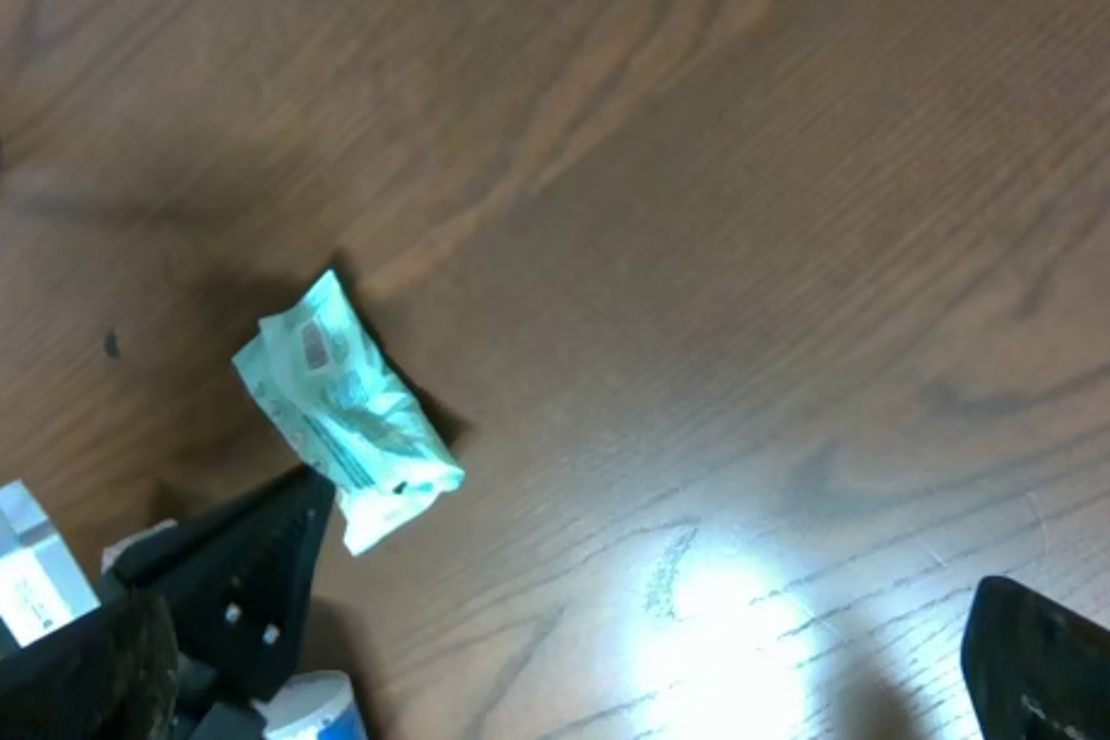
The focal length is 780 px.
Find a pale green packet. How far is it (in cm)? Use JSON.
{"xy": [331, 394], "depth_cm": 39.9}
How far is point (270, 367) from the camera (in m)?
0.409
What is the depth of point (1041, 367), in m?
0.344
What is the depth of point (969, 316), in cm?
34.7
